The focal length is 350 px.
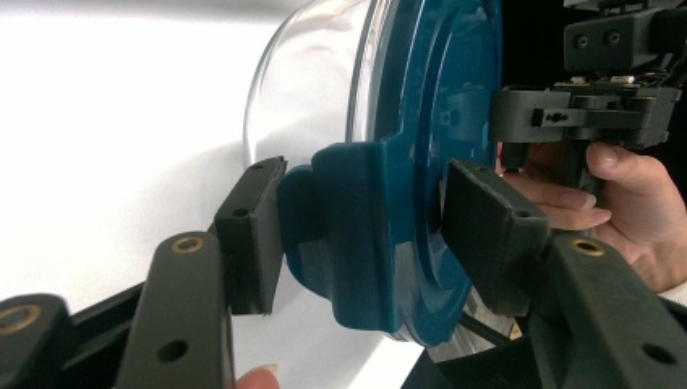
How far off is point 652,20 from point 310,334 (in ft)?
0.836

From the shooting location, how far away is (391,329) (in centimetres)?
9.6

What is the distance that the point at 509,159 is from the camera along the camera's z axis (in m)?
0.245

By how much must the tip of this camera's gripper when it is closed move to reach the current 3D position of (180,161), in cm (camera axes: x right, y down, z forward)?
(-8.3, -1.1, 6.1)

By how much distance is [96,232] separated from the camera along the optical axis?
13.6cm

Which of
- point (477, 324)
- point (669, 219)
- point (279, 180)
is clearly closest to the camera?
point (279, 180)

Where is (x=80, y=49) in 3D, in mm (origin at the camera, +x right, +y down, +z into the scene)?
(-115, -64, 152)

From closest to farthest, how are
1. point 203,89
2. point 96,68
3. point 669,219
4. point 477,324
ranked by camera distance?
point 96,68, point 203,89, point 669,219, point 477,324

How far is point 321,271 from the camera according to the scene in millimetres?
104

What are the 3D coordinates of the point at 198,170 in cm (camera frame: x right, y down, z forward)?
(-7.2, -1.2, 17.4)

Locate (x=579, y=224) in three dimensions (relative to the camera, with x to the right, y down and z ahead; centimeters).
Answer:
(15.2, 1.9, 22.6)

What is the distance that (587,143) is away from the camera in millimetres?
214

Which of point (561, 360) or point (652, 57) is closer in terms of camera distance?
point (561, 360)

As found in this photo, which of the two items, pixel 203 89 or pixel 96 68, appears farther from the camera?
pixel 203 89

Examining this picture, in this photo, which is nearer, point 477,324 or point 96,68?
point 96,68

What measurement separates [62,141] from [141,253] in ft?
0.175

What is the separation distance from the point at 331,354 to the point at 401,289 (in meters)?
0.116

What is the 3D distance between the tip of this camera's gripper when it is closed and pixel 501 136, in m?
0.093

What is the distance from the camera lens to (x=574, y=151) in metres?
0.219

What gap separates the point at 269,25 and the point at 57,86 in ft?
0.468

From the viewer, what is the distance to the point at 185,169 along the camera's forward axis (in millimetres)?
169

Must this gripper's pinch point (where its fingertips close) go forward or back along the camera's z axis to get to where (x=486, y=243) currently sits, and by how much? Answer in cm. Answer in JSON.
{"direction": "back", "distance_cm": 2.2}

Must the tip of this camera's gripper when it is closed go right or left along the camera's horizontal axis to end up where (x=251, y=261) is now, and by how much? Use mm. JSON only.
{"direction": "left", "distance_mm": 25}

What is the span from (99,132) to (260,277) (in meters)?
0.118

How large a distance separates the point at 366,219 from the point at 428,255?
32 mm

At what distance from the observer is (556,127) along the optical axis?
0.173 m

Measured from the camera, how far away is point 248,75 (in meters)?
0.217
